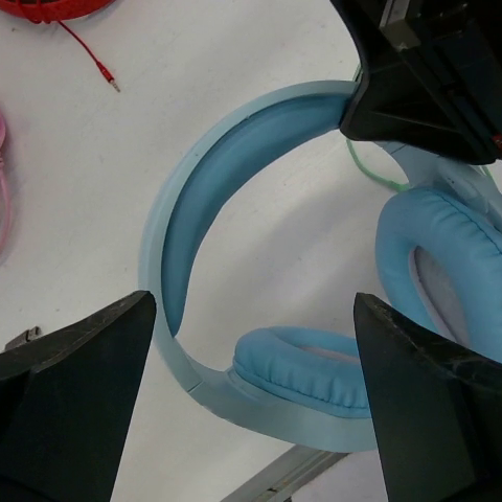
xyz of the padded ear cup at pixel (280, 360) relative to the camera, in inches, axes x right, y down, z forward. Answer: (0.3, 2.0, 7.7)
